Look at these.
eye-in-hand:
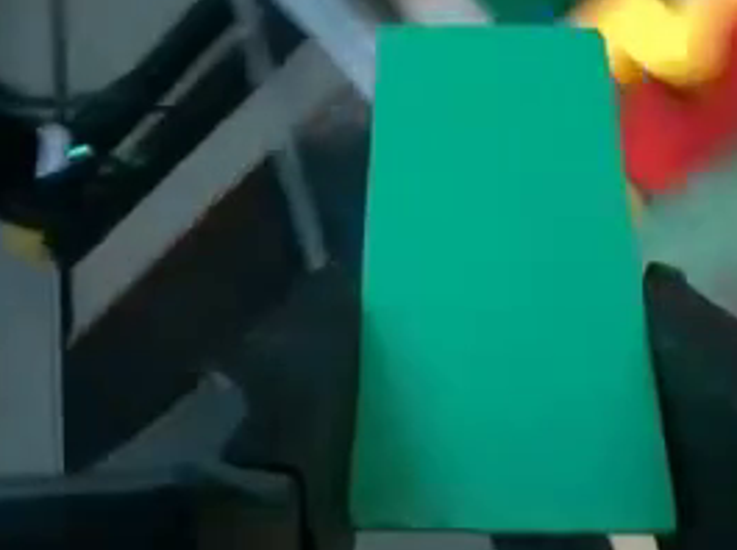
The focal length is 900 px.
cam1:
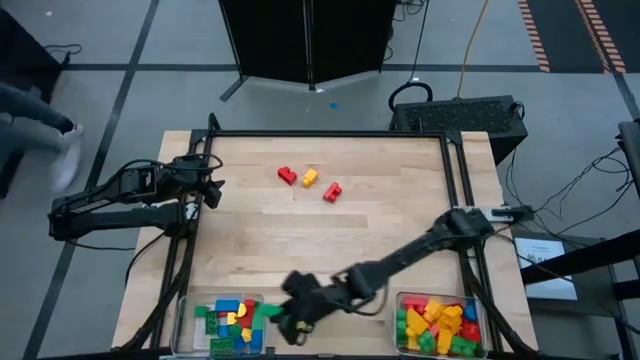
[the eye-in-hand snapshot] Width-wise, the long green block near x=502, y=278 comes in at 0.028 m.
